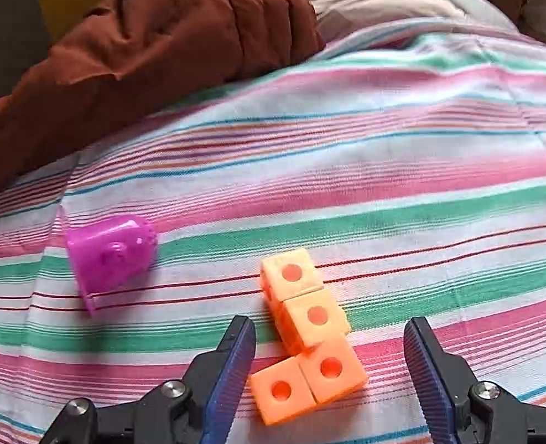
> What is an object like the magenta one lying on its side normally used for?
Holding drinks
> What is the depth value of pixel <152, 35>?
9.0 inches
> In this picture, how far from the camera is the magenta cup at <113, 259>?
5.7 inches
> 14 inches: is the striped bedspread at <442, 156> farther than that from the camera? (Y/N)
N
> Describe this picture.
A gripper reaches toward a group of joined orange blocks on a striped cloth, with a small magenta cup lying on its side nearby and brown fabric behind.
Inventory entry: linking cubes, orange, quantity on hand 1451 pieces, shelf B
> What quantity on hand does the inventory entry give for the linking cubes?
The entry gives 1451 pieces on hand.
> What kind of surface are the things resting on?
A striped cloth
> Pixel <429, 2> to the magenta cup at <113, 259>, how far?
14.2 inches
